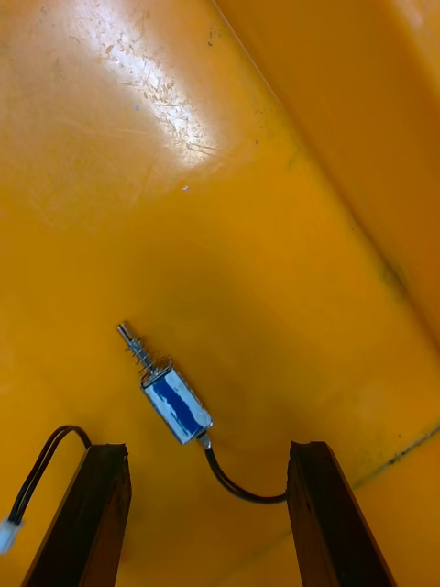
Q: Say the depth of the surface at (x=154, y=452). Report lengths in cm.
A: 15.9 cm, roughly.
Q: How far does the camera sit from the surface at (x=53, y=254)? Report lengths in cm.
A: I'd estimate 13.9 cm.
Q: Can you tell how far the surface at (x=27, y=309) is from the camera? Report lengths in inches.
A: About 5.6 in from the camera.
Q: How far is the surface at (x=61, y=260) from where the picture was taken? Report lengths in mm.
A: About 139 mm.
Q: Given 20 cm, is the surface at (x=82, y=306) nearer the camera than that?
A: Yes
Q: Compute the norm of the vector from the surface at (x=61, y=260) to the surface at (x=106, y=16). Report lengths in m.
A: Somewhere around 0.089 m.
